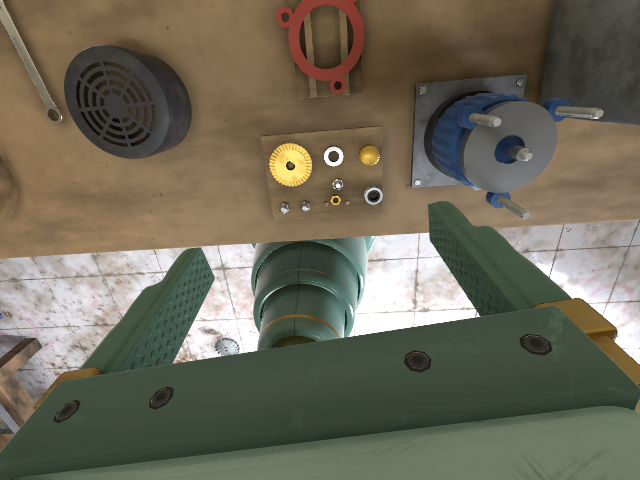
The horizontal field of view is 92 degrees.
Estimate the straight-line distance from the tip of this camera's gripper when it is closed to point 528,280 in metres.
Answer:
0.09

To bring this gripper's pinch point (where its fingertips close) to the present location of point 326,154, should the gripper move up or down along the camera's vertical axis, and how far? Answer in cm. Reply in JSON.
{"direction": "up", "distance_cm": 11.4}

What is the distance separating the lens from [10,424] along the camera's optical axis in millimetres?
1583

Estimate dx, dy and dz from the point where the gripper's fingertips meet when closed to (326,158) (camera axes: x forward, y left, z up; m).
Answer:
(0.253, -0.011, 0.109)

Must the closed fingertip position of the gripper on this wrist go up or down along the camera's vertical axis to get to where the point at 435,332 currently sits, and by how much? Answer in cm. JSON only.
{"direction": "down", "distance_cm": 1.7}

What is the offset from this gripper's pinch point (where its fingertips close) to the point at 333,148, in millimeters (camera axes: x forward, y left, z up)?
(247, -20, 120)

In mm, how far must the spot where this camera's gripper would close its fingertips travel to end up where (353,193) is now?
294

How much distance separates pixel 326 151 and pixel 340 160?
0.02 metres

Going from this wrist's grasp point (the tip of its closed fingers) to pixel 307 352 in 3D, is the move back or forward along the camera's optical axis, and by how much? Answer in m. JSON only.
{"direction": "back", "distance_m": 0.089}

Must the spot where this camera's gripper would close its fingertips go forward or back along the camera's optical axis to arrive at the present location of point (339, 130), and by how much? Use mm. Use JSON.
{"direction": "forward", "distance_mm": 246}

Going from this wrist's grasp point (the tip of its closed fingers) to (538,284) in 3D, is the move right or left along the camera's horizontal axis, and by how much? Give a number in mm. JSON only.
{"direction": "right", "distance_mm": 62}

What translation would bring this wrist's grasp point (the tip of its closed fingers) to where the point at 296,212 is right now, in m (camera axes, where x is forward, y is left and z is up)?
(0.297, 0.032, 0.042)

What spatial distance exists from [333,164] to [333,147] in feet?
0.07

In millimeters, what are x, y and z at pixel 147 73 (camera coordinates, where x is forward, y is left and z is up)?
(331, 186, 179)

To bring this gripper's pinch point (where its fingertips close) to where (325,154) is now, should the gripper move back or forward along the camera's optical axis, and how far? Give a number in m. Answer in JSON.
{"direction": "forward", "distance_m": 0.251}

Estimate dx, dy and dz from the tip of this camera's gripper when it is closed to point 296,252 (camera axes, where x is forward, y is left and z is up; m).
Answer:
(0.594, 0.054, -0.029)

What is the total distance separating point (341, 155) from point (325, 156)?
0.02 metres

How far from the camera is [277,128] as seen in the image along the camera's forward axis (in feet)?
1.34

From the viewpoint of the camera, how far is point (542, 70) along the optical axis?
36.9cm

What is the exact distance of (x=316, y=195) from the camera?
43.7cm
